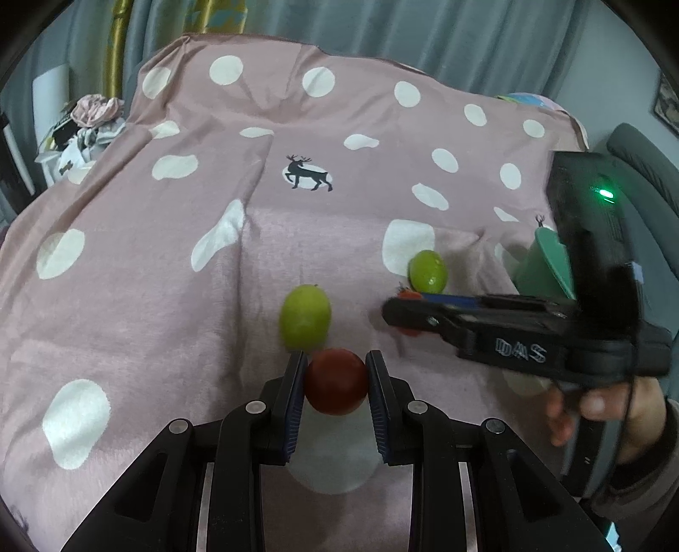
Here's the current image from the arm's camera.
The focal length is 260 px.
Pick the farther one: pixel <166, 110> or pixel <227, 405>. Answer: Pixel <166, 110>
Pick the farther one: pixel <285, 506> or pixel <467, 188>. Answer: Pixel <467, 188>
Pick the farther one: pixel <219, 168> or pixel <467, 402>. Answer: Pixel <219, 168>
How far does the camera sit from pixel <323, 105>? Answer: 42.9 cm
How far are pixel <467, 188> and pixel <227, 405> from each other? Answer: 54.5 cm
